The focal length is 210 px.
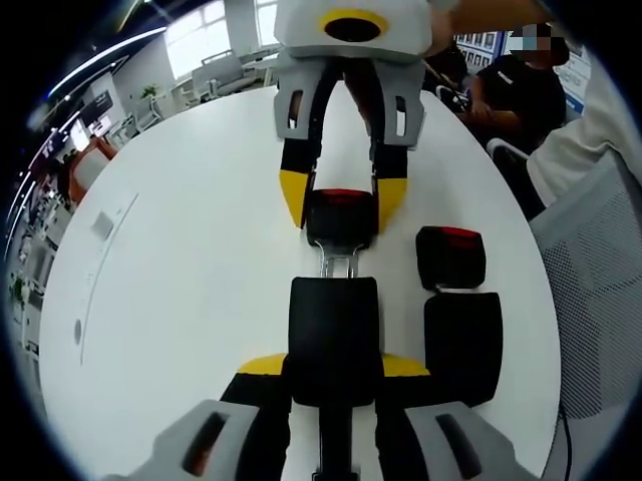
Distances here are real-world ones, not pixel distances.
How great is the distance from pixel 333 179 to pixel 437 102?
16.21 inches

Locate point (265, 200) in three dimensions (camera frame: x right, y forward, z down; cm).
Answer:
(-6.3, 19.1, -5.2)

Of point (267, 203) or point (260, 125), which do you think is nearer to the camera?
point (267, 203)

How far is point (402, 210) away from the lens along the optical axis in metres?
0.180

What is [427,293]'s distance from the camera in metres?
0.140

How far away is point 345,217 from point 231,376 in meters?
0.137

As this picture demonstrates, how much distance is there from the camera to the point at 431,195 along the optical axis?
0.190 m

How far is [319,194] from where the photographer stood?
0.512ft

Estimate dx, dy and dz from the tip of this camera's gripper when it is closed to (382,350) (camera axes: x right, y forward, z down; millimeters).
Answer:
(29, 7, 2)

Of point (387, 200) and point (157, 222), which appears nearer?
point (387, 200)

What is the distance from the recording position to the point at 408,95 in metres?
0.099

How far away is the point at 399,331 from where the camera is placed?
0.128 meters

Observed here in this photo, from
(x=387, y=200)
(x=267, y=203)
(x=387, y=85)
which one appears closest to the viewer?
(x=387, y=85)

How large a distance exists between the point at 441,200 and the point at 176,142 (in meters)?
0.482

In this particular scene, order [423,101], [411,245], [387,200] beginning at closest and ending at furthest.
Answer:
1. [387,200]
2. [411,245]
3. [423,101]

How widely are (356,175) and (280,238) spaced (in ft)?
0.334

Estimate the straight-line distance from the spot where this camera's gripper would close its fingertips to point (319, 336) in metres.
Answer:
0.025

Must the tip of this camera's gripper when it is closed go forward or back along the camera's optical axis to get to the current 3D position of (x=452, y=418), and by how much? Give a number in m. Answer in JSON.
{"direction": "back", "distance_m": 0.071}

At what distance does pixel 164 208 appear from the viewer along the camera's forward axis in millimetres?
200

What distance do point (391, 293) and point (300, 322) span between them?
69 millimetres

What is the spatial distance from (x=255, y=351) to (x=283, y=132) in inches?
5.79

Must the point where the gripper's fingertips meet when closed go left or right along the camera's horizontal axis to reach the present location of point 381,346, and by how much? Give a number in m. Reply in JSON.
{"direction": "right", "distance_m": 0.029}

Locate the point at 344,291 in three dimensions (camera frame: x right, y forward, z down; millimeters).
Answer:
(7, 111, 19)

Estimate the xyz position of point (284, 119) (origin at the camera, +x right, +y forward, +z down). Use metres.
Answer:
(-0.031, 0.119, -0.090)

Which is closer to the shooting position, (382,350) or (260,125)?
(382,350)

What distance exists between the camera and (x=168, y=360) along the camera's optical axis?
11.5cm

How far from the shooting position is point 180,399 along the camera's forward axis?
0.328 ft
